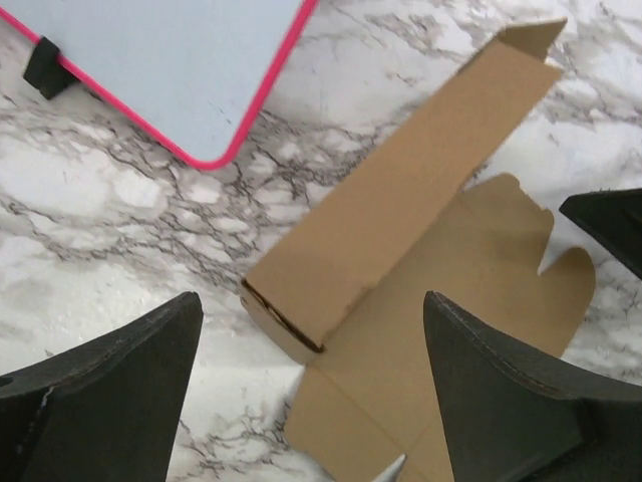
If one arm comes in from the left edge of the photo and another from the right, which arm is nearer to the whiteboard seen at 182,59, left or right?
left

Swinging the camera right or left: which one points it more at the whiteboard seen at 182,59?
left

